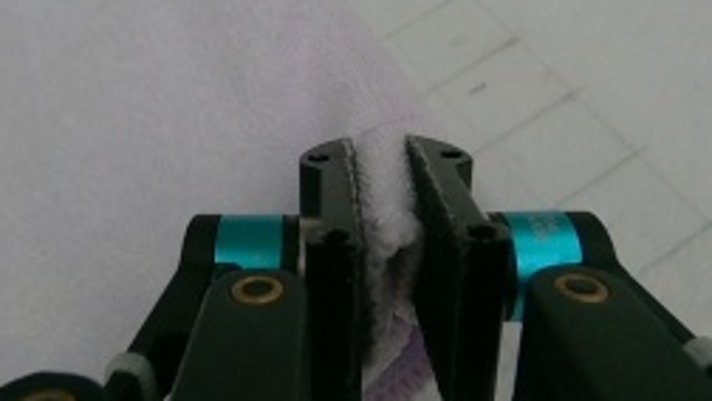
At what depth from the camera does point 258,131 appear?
131mm

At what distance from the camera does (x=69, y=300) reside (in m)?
0.126

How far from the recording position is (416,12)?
0.503 ft

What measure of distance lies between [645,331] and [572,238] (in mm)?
21

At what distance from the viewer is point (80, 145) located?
14.3 cm

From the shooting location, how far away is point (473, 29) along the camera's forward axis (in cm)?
15.1

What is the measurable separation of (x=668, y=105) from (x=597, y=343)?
0.097 m

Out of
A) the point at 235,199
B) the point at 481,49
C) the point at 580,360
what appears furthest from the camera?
the point at 481,49

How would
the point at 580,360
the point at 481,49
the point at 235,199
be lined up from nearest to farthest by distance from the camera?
1. the point at 580,360
2. the point at 235,199
3. the point at 481,49

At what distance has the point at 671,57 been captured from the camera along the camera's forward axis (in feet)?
0.481

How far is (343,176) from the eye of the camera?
0.308 ft

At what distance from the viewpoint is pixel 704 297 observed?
122 mm

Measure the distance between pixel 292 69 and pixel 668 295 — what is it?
89 millimetres

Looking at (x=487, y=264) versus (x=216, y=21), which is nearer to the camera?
(x=487, y=264)

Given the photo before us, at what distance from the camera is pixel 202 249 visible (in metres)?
0.085

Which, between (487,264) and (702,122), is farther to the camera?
(702,122)

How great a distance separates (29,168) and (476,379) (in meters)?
0.115

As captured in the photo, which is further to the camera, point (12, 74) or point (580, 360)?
point (12, 74)

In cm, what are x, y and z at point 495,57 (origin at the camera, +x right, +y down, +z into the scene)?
(3.3, -3.4, 14.7)

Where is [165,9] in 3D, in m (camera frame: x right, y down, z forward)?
(-0.051, -0.051, 0.158)

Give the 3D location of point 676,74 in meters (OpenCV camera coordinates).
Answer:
(0.074, -0.029, 0.144)

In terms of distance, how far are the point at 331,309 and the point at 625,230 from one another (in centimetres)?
7.6

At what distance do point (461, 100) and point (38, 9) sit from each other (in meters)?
0.120
